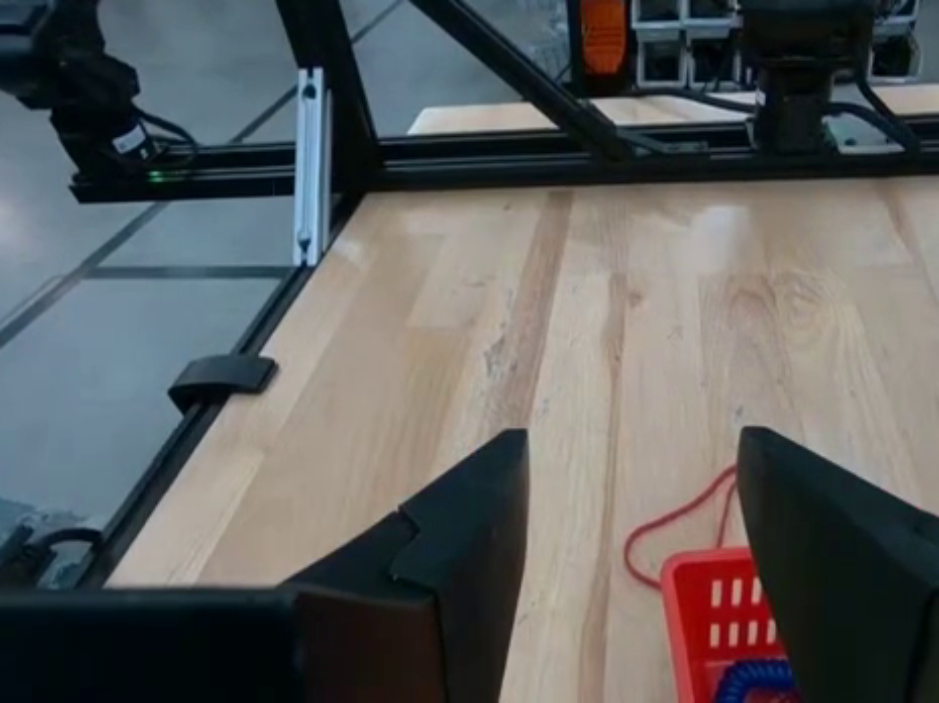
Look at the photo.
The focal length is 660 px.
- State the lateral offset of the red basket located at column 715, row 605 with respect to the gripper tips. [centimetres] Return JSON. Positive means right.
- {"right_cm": 4.1}
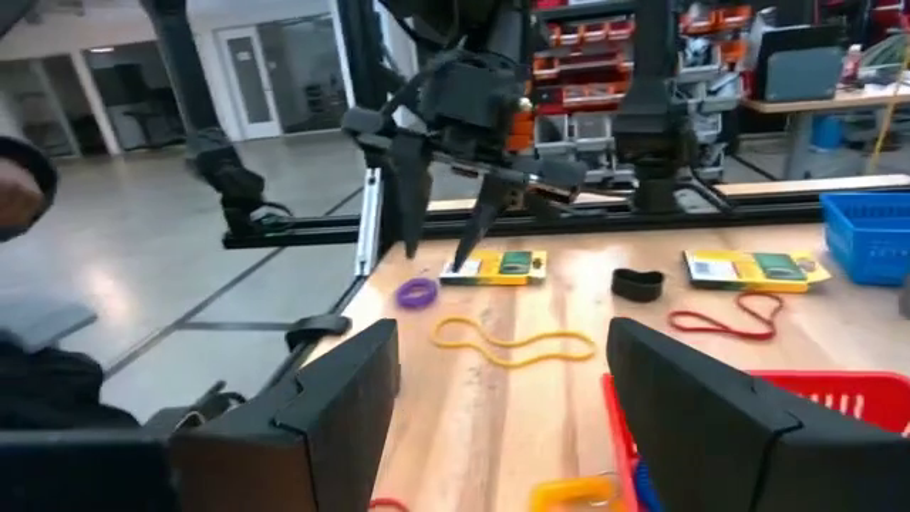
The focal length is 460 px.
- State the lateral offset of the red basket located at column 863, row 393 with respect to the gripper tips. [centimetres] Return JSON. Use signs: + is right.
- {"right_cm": 20.4}
